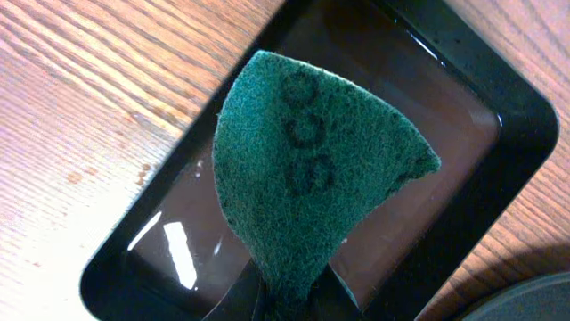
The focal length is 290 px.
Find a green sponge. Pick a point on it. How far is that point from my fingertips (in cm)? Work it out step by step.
Where the fingertips would meet: at (284, 263), depth ≈ 9.5 cm
Green sponge: at (319, 150), depth ≈ 6.5 cm
Ahead = object depth - fingertip depth = 6.5 - 9.5 = -3.0 cm
Right of the fingertips ≈ 0.8 cm
Down from the fingertips ≈ -3.6 cm
Straight-line distance = sqrt(ahead^2 + right^2 + down^2) = sqrt((-3.0)^2 + 0.8^2 + (-3.6)^2) = 4.8 cm
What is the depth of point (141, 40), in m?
0.190
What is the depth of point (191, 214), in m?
0.204
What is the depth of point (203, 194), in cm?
20.3
